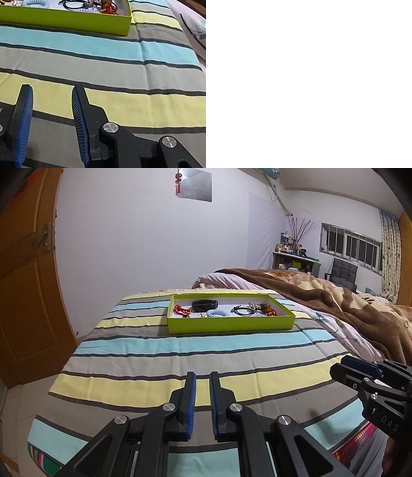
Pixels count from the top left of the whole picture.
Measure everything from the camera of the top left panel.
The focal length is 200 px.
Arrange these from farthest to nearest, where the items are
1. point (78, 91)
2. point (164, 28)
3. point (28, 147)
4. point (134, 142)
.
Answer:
point (164, 28)
point (28, 147)
point (78, 91)
point (134, 142)

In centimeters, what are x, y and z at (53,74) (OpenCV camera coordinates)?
(-5.9, -1.1, 22.8)

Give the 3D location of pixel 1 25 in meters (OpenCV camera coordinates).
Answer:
(-0.169, -0.096, 0.284)

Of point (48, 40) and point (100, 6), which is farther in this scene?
point (100, 6)

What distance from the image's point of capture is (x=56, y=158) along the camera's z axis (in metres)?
0.16

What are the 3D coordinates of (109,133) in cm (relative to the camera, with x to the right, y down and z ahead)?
(0.3, 2.1, 8.3)

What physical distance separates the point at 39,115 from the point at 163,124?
12.8 centimetres

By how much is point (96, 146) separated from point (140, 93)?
0.508 feet

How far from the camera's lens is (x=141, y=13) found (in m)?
0.36

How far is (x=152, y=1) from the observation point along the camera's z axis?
0.42m

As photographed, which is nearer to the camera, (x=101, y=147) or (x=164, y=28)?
(x=101, y=147)

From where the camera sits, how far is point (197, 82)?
24.9 centimetres

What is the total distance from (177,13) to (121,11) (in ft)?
0.75

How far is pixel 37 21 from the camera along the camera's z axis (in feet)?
0.95

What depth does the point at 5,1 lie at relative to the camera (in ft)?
1.13

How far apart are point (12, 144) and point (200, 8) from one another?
69.4 cm

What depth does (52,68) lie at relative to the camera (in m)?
0.23

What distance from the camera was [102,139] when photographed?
3.31 inches

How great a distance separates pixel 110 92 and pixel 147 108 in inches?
1.79

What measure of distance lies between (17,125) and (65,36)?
22.5 centimetres

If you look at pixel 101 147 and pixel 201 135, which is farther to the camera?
pixel 201 135

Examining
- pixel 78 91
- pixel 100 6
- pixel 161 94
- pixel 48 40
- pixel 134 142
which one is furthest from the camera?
pixel 100 6

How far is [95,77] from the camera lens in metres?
0.24
